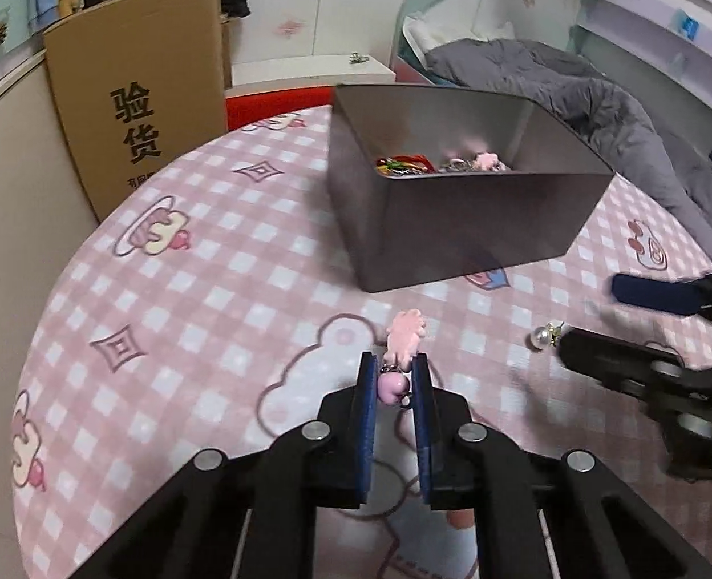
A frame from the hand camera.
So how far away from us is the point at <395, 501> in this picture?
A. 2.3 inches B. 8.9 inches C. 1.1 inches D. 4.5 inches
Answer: D
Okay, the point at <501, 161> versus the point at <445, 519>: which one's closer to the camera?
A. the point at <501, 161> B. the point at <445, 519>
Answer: B
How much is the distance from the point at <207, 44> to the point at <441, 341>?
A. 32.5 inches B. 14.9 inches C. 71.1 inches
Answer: A
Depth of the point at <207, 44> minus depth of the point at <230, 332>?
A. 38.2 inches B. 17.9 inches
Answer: B
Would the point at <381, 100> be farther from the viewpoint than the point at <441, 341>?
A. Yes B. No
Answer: A
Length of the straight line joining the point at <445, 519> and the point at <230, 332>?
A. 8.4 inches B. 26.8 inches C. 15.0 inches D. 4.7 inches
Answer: D
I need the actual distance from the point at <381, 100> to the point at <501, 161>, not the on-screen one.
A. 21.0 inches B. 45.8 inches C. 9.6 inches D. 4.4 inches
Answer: D
